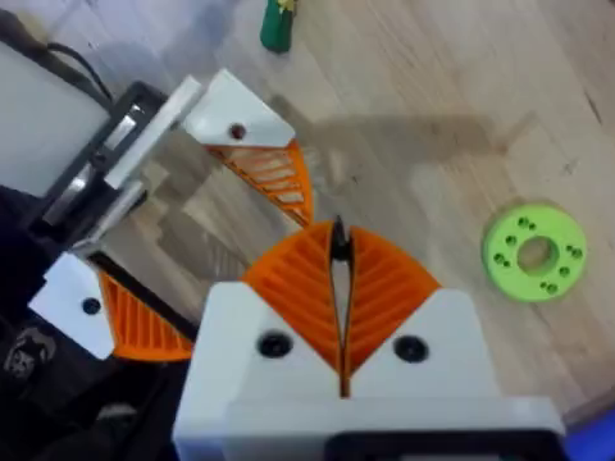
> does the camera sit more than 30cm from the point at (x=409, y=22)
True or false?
True.
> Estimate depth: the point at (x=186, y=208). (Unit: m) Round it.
0.45m.
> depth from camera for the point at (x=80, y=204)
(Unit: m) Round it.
0.27m.
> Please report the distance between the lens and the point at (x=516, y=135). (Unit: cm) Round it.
41cm.
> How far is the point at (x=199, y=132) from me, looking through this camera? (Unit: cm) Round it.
26cm.
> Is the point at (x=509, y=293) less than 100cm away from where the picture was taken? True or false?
True.
